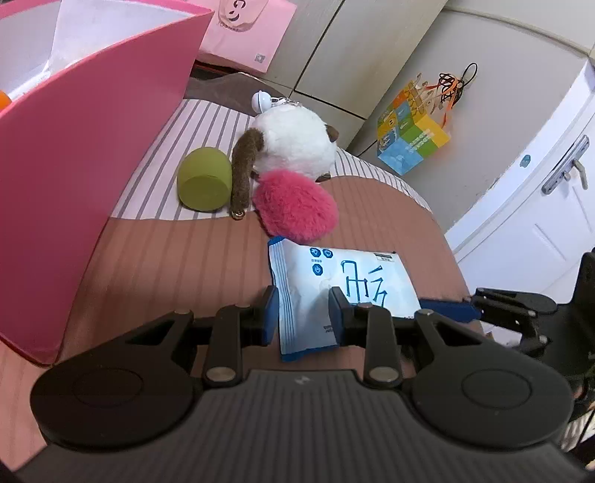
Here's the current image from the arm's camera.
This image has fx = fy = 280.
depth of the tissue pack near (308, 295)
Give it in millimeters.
160 mm
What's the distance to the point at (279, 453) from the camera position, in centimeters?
4 cm
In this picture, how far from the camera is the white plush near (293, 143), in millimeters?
203 mm
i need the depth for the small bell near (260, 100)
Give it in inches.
8 in
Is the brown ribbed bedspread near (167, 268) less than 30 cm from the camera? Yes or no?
yes
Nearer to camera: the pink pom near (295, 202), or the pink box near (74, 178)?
the pink box
